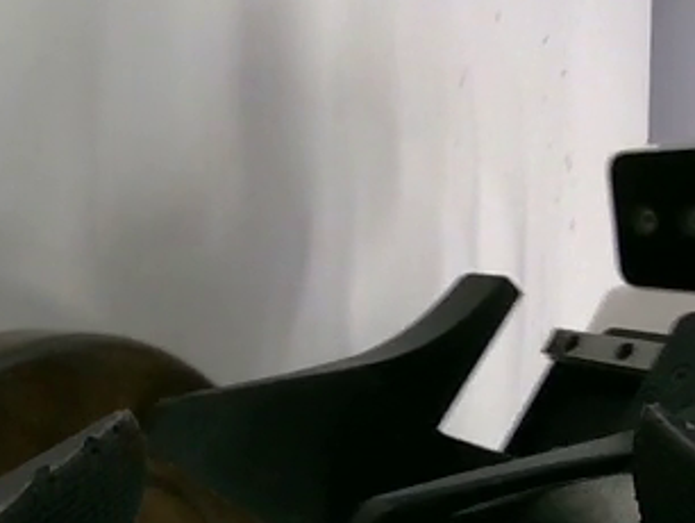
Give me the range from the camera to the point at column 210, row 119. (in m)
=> Approximately 0.263 m.
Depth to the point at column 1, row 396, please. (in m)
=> Approximately 0.188 m.
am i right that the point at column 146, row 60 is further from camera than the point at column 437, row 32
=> No.
